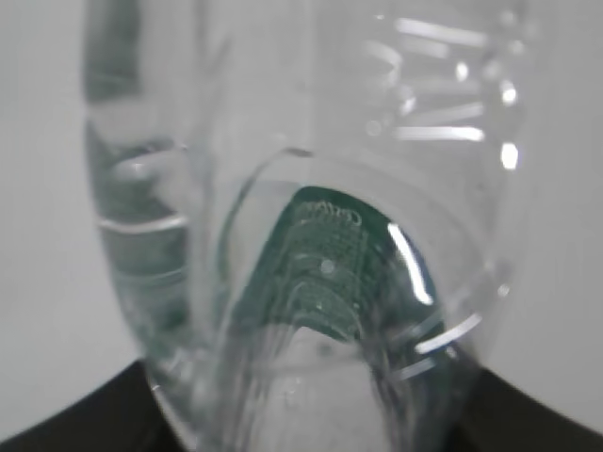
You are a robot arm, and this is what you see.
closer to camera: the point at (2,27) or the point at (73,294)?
The point at (2,27)
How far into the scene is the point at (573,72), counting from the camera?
31.1 centimetres
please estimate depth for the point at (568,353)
30.9 centimetres
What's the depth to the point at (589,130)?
31.0 centimetres
